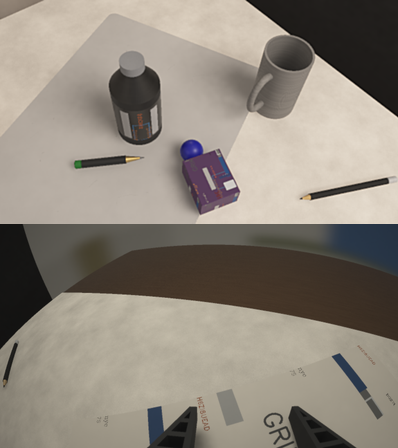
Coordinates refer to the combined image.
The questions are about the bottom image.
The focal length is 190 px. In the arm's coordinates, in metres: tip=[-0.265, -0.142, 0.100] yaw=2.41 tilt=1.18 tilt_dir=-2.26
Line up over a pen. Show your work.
Pen: at (10, 363)
Where the gripper would land if it went straight down: (244, 419)
Error right in the picture ≈ -0.382 m
Error up in the picture ≈ 0.052 m
Picture right, in the arm's axes = (cos(yaw), sin(yaw)) = (cos(2.41), sin(2.41)) = (-0.744, 0.668)
Picture up, in the arm's axes = (-sin(yaw), cos(yaw)) = (-0.668, -0.744)
Move = error right × picture right + error up × picture up = -0.382 × (-0.744, 0.668) + 0.052 × (-0.668, -0.744) = (0.249, -0.294) m
New position = tip + move = (-0.265, -0.142) + (0.249, -0.294) = (-0.016, -0.436) m
Distance to move = √(0.249² + (-0.294)²) = 0.385 m
Lined up before moving (within 0.02 m)? 0.385 ≥ 0.02, so no
